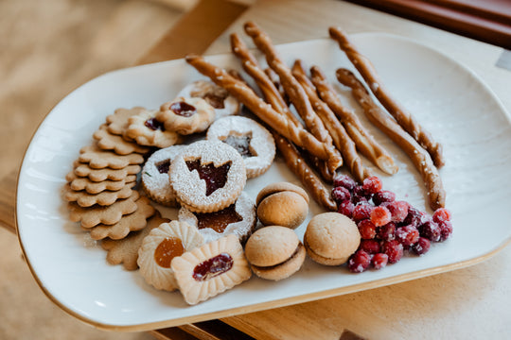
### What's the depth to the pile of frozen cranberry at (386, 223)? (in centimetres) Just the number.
50

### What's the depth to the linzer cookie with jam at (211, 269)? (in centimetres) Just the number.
49

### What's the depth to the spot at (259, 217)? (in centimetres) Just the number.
52

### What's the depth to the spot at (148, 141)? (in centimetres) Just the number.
58

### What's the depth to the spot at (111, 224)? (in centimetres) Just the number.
53

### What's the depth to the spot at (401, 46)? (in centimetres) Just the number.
65

